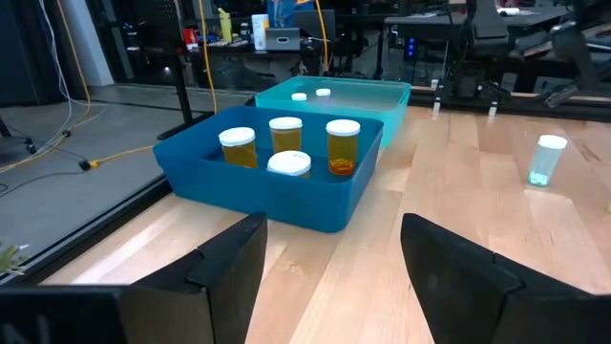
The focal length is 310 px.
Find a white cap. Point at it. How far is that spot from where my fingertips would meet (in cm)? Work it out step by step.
Where the fingertips would meet: at (336, 229), depth ≈ 11.0 cm
White cap: at (289, 162), depth ≈ 32.7 cm
Forward = object depth - fingertip depth = 32.7 - 11.0 = 21.7 cm
Right of the fingertips ≈ -2.9 cm
Down from the fingertips ≈ -3.2 cm
Straight-line distance = sqrt(forward^2 + right^2 + down^2) = sqrt(21.7^2 + (-2.9)^2 + (-3.2)^2) = 22.1 cm
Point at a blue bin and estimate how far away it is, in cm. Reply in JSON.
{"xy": [310, 204], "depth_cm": 31.2}
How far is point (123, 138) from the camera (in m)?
2.649
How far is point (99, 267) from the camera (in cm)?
29.8
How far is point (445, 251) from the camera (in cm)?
7.7
